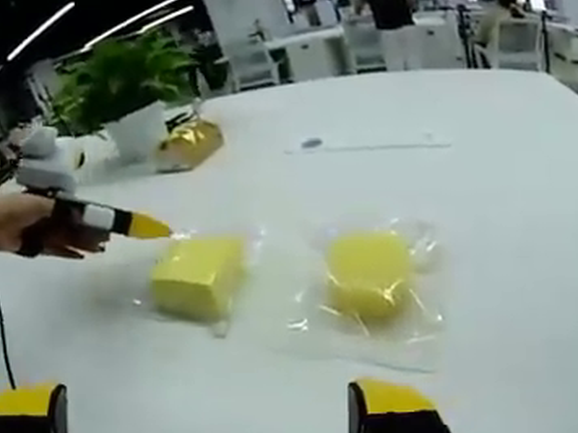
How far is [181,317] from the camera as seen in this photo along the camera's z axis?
31.8cm

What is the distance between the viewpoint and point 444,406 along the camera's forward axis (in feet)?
0.630

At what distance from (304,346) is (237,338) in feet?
0.201

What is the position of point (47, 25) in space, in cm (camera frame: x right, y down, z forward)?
(-350.8, -315.9, 376.5)

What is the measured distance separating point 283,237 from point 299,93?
72.4 cm

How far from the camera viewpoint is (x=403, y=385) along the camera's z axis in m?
0.216

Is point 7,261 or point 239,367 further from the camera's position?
point 7,261

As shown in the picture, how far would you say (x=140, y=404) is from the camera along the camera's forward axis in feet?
0.763

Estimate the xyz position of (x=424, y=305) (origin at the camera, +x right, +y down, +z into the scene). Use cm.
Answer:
(11.9, 7.2, 27.1)

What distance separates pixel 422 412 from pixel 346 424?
0.452ft

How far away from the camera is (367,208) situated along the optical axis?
1.350ft

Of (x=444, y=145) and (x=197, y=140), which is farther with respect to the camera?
(x=197, y=140)

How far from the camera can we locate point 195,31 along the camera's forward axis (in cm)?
471.9

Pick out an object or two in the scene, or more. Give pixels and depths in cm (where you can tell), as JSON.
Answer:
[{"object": "rounder block", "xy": [367, 273], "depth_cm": 26.5}, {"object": "squarer block", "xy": [197, 276], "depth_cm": 30.1}, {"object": "white table", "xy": [530, 341]}, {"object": "gold foil packet", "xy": [192, 143], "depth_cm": 65.4}, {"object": "potted plant", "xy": [124, 73], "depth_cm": 68.0}]

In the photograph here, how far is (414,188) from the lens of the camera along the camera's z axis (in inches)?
16.71

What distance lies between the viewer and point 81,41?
4.249m

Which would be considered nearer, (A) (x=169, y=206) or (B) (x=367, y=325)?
(B) (x=367, y=325)

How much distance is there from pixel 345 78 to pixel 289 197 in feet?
2.449
